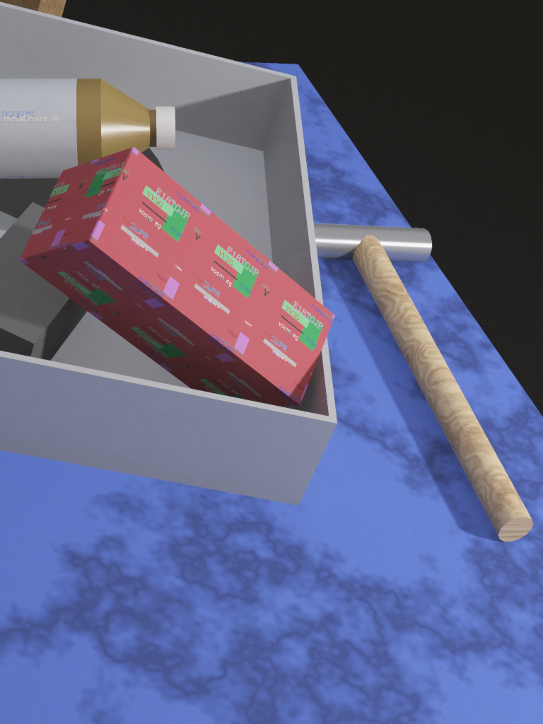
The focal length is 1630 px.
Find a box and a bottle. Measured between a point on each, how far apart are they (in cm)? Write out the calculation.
Box: pixel (177, 281), depth ≈ 96.9 cm
Bottle: pixel (73, 125), depth ≈ 109.7 cm
Difference in the image plane ≈ 13.6 cm
Depth difference = 109.7 - 96.9 = 12.8 cm
Distance = √(difference in the image plane² + depth difference²) = √(13.6² + 12.8²) = 18.7 cm
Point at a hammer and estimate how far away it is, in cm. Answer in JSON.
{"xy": [427, 359], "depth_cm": 115.9}
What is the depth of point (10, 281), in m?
1.026
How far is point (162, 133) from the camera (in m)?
1.122
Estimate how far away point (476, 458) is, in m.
1.096
